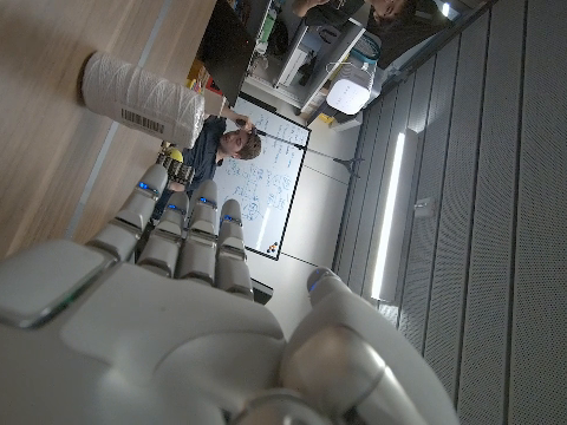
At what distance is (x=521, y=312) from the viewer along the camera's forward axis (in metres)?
1.265

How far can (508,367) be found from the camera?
48.41 inches

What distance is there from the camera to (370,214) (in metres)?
2.368

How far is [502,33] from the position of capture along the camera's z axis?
1.833 metres

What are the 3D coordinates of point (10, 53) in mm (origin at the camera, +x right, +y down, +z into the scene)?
(-153, -82, 128)

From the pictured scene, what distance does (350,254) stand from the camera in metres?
2.422

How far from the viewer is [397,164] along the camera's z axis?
2.113 m

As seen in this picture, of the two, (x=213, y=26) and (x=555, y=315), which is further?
(x=555, y=315)

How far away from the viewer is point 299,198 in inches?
99.46

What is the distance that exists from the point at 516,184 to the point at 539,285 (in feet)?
1.526

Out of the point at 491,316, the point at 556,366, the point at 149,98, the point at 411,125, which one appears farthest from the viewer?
the point at 411,125

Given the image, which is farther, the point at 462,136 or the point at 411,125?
the point at 411,125

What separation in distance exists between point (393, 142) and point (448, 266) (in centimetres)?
117.3

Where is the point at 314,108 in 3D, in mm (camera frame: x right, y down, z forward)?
(277, -909, 2557)

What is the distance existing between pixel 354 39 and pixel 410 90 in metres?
0.888

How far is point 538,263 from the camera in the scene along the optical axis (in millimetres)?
1276

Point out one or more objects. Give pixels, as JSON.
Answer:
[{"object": "white thread spool", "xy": [141, 97]}]

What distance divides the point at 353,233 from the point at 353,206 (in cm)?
26.3
